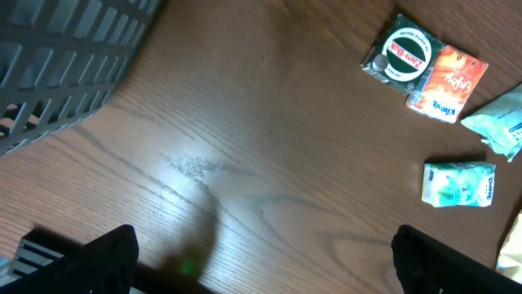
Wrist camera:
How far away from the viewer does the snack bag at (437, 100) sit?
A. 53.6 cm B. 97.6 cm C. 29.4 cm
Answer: C
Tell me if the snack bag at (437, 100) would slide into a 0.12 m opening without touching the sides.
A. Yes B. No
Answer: A
